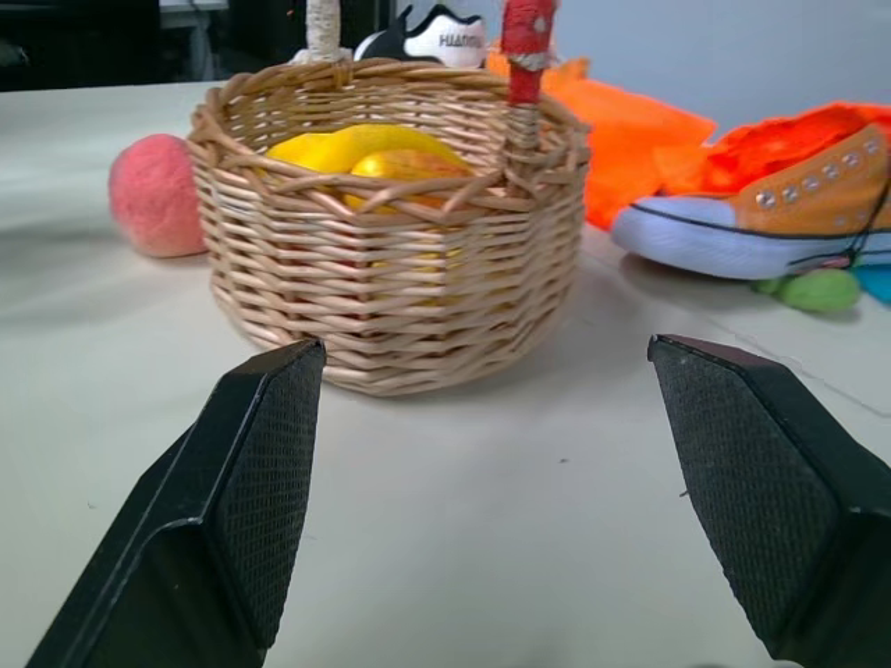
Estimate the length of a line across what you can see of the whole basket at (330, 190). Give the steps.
Real size ≈ 18.7 cm
Edge pixels: (194, 128), (565, 297)
Size in the image = √((565 - 194)² + (297 - 128)²) = 408 px
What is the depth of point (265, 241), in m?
0.216
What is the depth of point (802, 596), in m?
0.062
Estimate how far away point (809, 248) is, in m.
0.364
